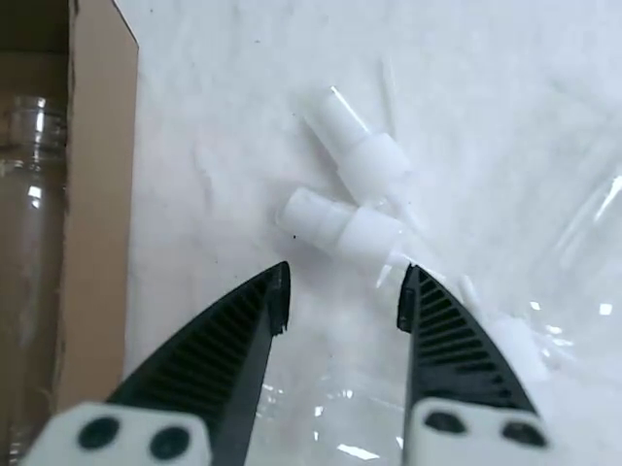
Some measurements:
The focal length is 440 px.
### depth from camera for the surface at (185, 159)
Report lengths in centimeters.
About 17.2 cm

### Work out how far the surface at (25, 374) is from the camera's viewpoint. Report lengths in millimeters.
About 151 mm

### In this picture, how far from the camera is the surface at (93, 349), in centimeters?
About 12.7 cm

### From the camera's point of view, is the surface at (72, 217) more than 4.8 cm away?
Yes

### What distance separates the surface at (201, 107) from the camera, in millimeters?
About 176 mm

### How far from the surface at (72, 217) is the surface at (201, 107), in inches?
About 3.2 in

